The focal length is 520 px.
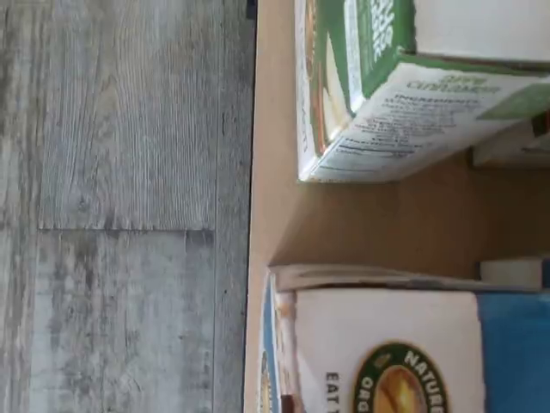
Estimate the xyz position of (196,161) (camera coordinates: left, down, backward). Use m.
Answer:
(0.067, -0.043, -0.405)

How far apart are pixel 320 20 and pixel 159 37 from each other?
0.763 feet

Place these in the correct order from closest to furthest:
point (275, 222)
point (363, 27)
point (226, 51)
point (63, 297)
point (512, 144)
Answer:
1. point (363, 27)
2. point (512, 144)
3. point (275, 222)
4. point (63, 297)
5. point (226, 51)

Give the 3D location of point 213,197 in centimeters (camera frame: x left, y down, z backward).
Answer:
(5.4, -1.4, -40.3)

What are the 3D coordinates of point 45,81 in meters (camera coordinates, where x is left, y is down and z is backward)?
(0.184, -0.104, -0.405)

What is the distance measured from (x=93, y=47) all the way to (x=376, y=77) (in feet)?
1.09

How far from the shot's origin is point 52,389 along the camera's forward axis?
1.252 feet

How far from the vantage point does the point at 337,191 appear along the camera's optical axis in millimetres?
328

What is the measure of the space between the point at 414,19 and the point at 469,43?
0.048 ft

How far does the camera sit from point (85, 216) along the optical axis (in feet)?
1.30

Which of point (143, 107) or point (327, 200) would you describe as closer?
point (327, 200)

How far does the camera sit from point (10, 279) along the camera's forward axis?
388 mm

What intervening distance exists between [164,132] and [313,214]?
151 mm

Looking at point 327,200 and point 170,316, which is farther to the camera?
point 170,316

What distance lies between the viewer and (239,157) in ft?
1.34

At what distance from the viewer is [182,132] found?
407 millimetres

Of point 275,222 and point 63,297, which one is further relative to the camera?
point 63,297

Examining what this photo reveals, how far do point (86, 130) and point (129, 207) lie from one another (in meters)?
0.07

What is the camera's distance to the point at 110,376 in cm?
38.5

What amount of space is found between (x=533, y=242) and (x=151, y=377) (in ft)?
0.93

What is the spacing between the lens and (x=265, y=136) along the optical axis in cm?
33.0

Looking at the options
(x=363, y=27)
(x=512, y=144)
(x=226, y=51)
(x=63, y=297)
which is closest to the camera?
(x=363, y=27)

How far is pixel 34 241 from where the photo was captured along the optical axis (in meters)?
0.39
